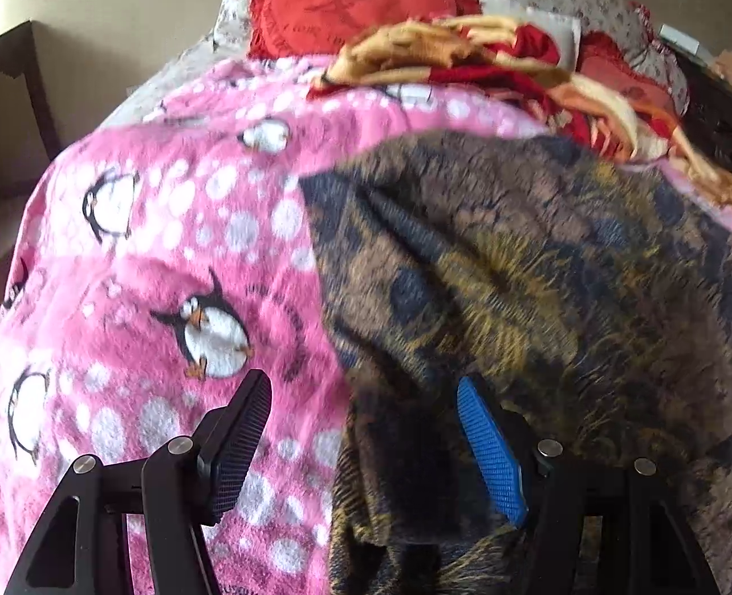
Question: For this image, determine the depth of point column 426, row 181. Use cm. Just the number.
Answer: 15.7

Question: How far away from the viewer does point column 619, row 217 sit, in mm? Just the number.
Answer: 172

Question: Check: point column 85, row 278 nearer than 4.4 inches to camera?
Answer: no

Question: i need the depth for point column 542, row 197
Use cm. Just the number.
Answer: 16.7

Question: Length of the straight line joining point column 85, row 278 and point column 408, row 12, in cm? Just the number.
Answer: 60.7

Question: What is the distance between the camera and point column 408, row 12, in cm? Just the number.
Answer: 45.1

